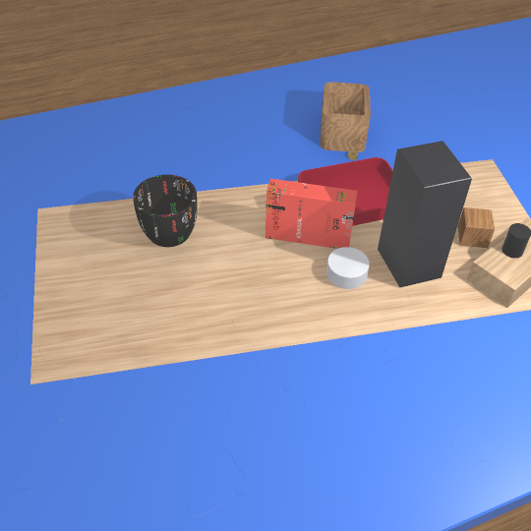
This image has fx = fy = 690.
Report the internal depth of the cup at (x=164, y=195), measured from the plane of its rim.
about 57 millimeters
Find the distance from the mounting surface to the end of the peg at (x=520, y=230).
about 33 millimeters
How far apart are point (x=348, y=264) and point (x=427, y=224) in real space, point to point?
about 113 millimeters
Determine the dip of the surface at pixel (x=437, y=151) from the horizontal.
about 0 deg
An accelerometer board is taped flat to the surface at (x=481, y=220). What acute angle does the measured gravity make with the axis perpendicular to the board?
about 0 deg
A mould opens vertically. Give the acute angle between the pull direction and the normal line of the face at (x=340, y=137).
about 90 deg
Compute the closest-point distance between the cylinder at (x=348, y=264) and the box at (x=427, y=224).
about 28 millimeters
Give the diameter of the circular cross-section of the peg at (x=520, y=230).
about 26 millimeters
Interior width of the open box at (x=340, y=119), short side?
about 50 millimeters
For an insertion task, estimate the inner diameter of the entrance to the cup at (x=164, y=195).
about 69 millimeters
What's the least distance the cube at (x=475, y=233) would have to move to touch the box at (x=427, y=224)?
about 48 millimeters
